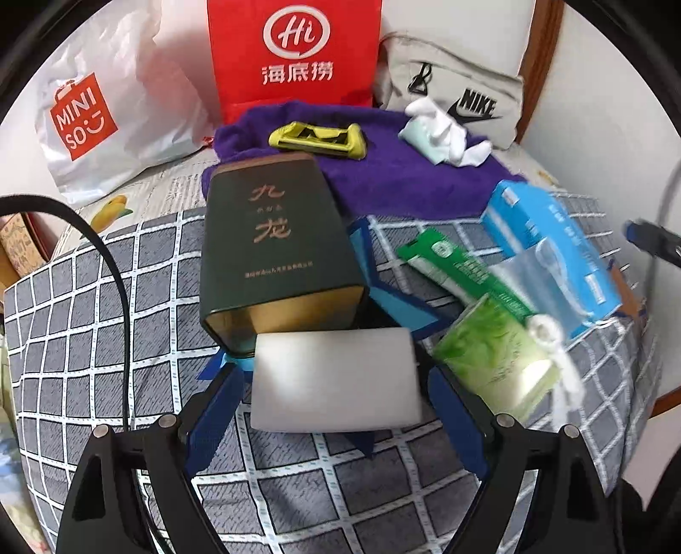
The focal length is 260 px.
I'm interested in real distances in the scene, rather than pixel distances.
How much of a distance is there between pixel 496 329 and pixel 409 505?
116mm

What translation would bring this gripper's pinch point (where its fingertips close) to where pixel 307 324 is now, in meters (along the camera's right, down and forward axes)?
(-0.014, -0.020, 0.006)

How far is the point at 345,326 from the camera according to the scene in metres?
0.153

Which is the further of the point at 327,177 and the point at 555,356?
the point at 327,177

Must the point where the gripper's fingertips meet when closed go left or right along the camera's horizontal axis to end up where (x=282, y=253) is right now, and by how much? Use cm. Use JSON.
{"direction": "left", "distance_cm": 2.4}

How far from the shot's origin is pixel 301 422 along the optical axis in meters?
0.103

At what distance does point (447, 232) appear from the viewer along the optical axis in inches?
8.76

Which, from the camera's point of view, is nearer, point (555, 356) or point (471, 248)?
point (555, 356)

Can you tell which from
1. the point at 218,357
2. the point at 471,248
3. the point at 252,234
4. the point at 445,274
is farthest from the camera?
the point at 471,248

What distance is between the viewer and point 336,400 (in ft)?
0.350

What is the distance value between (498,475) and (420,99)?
14.56 inches

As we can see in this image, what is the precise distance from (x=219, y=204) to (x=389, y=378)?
131 mm

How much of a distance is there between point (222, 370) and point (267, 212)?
83 millimetres

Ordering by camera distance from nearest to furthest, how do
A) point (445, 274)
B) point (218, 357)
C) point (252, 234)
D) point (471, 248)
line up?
point (252, 234), point (218, 357), point (445, 274), point (471, 248)

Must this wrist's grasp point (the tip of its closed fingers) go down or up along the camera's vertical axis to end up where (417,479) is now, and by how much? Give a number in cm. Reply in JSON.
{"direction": "down", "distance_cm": 6.9}

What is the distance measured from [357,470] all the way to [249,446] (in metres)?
0.060

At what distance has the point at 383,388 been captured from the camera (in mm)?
108

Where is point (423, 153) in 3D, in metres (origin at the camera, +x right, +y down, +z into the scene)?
(0.114, -0.185, 0.291)

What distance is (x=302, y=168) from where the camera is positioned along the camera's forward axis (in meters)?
0.157

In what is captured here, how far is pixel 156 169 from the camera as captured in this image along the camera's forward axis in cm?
26.4

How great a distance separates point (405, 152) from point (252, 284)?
0.952 ft

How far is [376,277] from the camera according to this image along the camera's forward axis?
19.0 centimetres

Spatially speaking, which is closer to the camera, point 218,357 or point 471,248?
point 218,357

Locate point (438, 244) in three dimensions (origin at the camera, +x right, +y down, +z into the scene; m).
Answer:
(0.087, -0.044, 0.208)

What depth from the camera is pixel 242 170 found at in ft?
0.504

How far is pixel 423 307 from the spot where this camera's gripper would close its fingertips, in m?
0.083

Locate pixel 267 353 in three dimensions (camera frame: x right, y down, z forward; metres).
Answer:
(-0.032, 0.027, 0.120)
